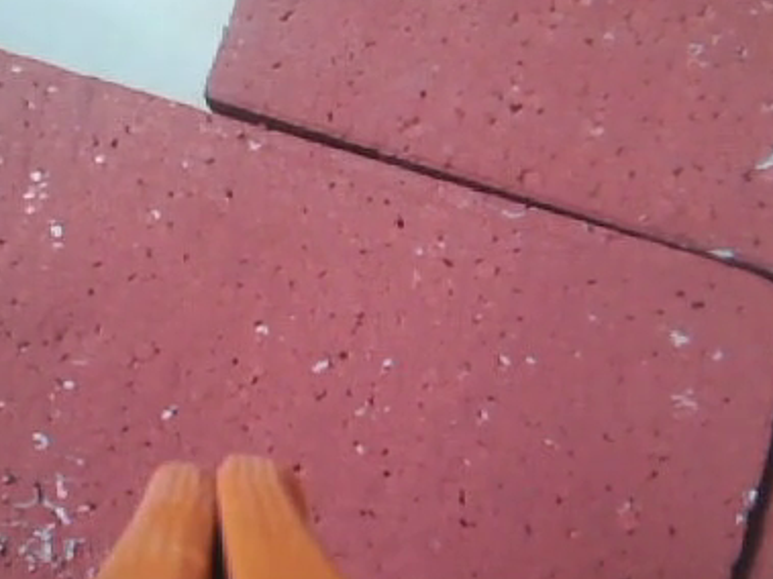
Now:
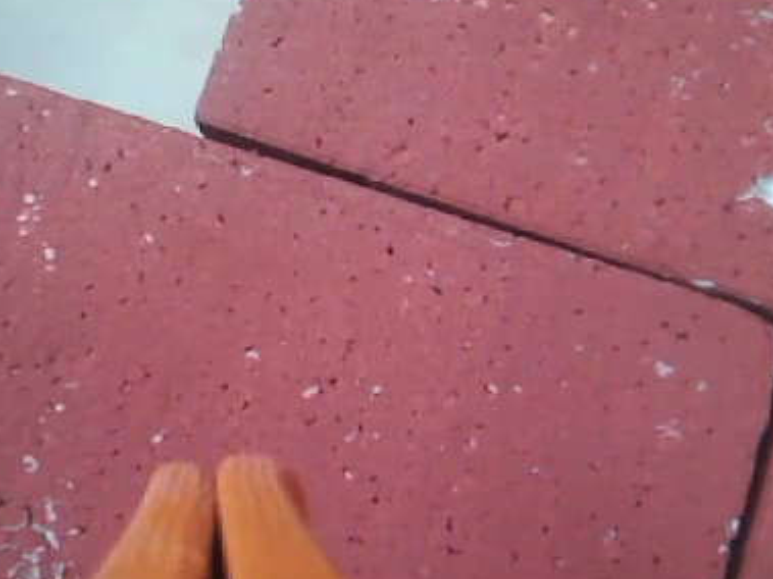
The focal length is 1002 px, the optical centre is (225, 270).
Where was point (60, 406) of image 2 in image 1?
[69, 383]
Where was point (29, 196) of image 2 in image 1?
[36, 174]
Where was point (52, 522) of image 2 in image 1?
[62, 499]
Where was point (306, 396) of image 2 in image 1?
[317, 370]
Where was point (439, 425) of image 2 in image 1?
[452, 399]
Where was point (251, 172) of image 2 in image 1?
[259, 146]
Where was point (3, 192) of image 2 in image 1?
[9, 170]
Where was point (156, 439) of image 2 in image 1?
[165, 415]
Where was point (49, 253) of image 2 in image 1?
[57, 231]
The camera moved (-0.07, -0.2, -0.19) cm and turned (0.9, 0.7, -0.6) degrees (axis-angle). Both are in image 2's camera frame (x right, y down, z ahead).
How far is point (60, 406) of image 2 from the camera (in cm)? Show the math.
Same point in image 1: (69, 383)
Lens distortion: small
With the camera's turn undone = (69, 383) rotated by (-0.9, -0.7, 0.6) degrees = (55, 397)
Disparity in y = 397 - 406 = -9 px, too small to triangulate
Depth by eye ≈ 20.4 cm
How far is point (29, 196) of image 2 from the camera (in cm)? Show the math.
Same point in image 1: (36, 174)
Lens distortion: small
With the camera's turn undone = (36, 174) rotated by (-0.9, -0.7, 0.6) degrees = (25, 188)
Disparity in y = 188 - 196 = -8 px, too small to triangulate
Depth by eye ≈ 21.2 cm
